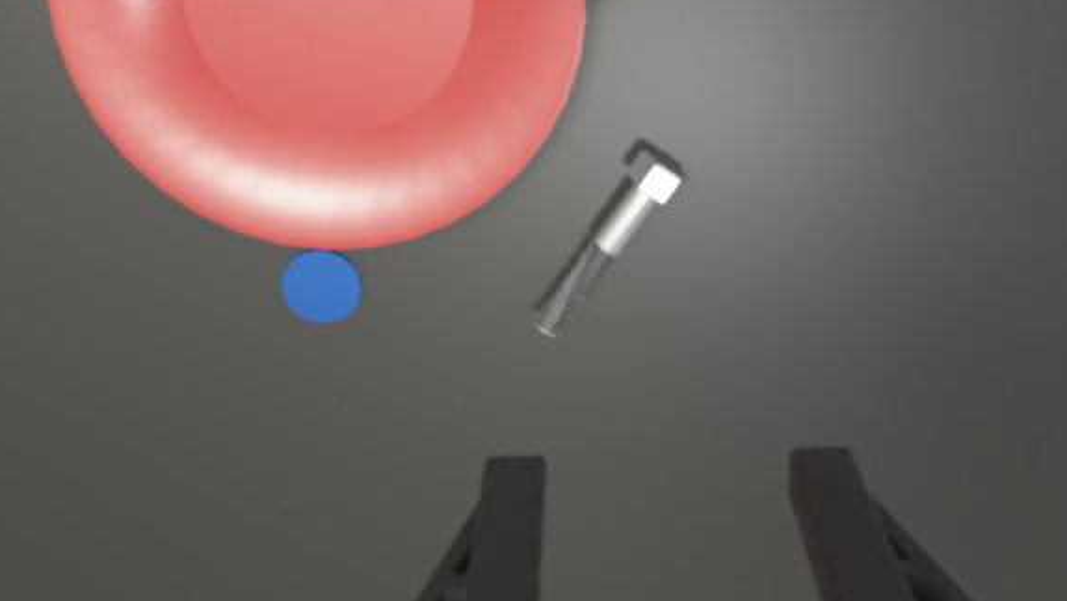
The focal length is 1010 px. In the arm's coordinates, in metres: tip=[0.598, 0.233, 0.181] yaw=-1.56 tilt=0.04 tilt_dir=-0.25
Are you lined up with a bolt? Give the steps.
Bolt: pixel (612, 237)
Spot straight below the gripper: (615, 131)
Offset right in the image ≈ -0.002 m
Offset up in the image ≈ -0.031 m
Image right, in the arm's axes = (cos(yaw), sin(yaw)) = (cos(-1.56), sin(-1.56)) = (0.011, -1.000)
Image up, in the arm's axes = (-sin(yaw), cos(yaw)) = (1.000, 0.011)
Move = offset right × image right + offset up × image up = -0.002 × (0.011, -1.000) + (-0.031) × (1.000, 0.011) = (-0.031, 0.002) m
New position = tip + move = (0.598, 0.233) + (-0.031, 0.002) = (0.567, 0.235) m
Distance to move = √((-0.031)² + 0.002²) = 0.031 m
Lined up (within 0.02 m)? 0.031 ≥ 0.02, so no
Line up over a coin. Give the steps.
Coin: pixel (322, 285)
Spot straight below the gripper: (615, 131)
Offset right in the image ≈ -0.098 m
Offset up in the image ≈ -0.048 m
Image right, in the arm's axes = (cos(yaw), sin(yaw)) = (cos(-1.56), sin(-1.56)) = (0.011, -1.000)
Image up, in the arm's axes = (-sin(yaw), cos(yaw)) = (1.000, 0.011)
Move = offset right × image right + offset up × image up = -0.098 × (0.011, -1.000) + (-0.048) × (1.000, 0.011) = (-0.049, 0.097) m
New position = tip + move = (0.598, 0.233) + (-0.049, 0.097) = (0.549, 0.330) m
Distance to move = √((-0.049)² + 0.097²) = 0.109 m
Lined up to begin with (within 0.02 m)? 0.109 ≥ 0.02, so no
